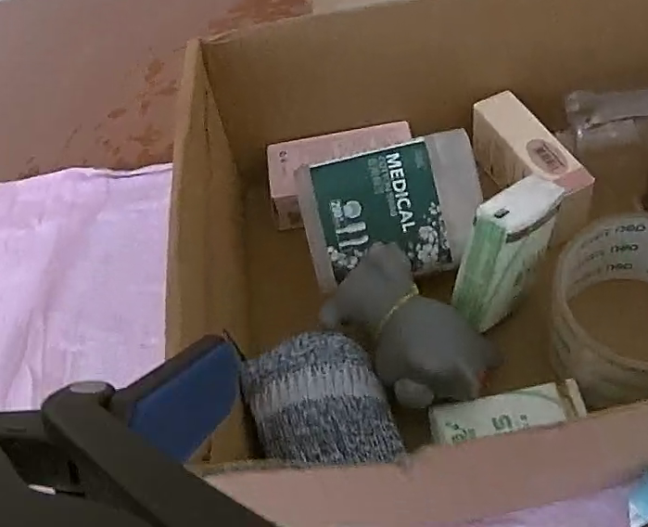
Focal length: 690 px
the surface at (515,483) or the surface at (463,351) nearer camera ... surface at (515,483)
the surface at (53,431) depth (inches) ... 3.6
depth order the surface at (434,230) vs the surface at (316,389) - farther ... surface at (434,230)
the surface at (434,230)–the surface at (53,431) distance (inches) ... 9.2
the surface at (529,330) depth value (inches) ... 12.1
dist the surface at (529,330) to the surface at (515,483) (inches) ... 4.3
